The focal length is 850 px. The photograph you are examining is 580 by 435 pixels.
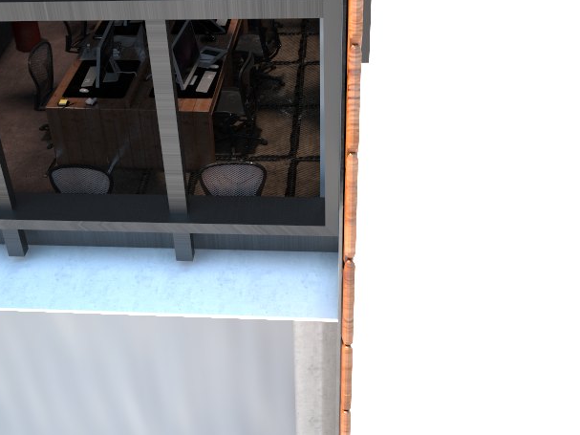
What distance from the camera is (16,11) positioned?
2407 millimetres

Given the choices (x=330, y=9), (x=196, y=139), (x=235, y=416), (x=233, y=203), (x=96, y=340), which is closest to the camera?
(x=330, y=9)

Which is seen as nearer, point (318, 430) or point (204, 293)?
point (204, 293)

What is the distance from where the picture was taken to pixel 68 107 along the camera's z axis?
8.64 metres

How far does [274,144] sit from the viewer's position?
9.35 meters

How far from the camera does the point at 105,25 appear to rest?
10.2 metres

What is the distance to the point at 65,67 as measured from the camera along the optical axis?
35.7ft

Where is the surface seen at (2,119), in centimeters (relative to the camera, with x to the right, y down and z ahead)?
(-344, -116, 988)

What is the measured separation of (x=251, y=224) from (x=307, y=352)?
43.8 inches

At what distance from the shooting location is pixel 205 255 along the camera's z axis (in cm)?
308

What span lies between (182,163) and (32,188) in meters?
6.46

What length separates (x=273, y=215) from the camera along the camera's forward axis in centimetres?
286

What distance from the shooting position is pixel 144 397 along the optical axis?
4.02m

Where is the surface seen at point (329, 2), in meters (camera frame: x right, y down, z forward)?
(0.11, -0.59, 2.32)

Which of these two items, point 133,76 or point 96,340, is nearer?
point 96,340

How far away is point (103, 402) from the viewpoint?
4.07 meters

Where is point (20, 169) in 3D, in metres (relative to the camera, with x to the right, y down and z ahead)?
(-2.93, -0.52, 9.04)

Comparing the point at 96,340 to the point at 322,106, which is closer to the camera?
the point at 322,106

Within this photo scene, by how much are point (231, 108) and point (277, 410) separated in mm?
5499

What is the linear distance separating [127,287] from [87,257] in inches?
9.3

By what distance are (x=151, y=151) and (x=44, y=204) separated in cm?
602

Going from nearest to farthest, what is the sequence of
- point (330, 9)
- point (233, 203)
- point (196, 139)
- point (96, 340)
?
point (330, 9) → point (233, 203) → point (96, 340) → point (196, 139)

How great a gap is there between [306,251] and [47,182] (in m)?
6.37
